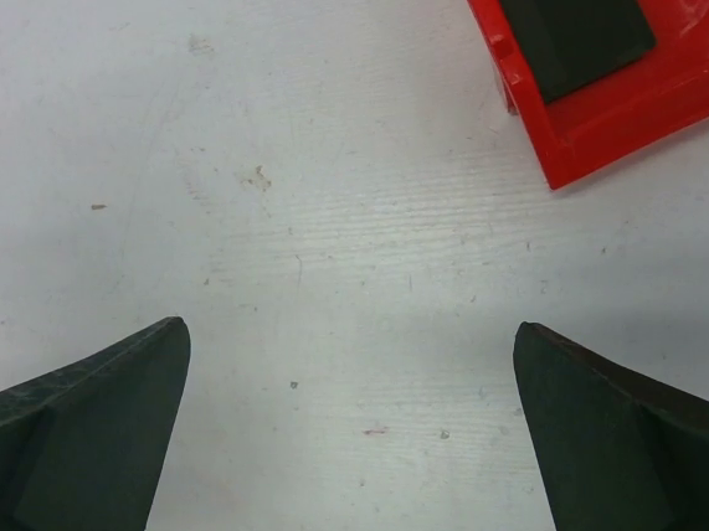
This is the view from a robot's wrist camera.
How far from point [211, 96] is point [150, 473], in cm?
Roughly 27.4 cm in a straight line.
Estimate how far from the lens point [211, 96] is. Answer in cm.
The depth is 34.4 cm.
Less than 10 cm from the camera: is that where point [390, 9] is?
No
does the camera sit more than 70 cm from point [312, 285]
No
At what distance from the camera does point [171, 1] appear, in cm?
That's 35.1 cm.
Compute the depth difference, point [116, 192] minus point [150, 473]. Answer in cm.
Estimated 24.7 cm.
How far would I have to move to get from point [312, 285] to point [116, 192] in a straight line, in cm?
They're about 15.7 cm apart.
